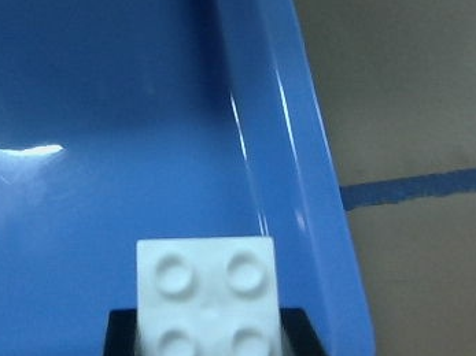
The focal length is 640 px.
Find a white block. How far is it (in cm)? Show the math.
Location: (209, 321)
Edge pixels: (137, 314), (277, 309)
Span in the image = √((277 - 137)² + (314 - 309)²) = 140 px
Physical span ≈ 3.1 cm
Depth = focal length · physical span / span in the image = 640 · 3.1 / 140 = 14.2 cm
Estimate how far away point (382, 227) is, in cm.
25.0
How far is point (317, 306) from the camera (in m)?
0.212
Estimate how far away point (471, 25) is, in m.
0.285
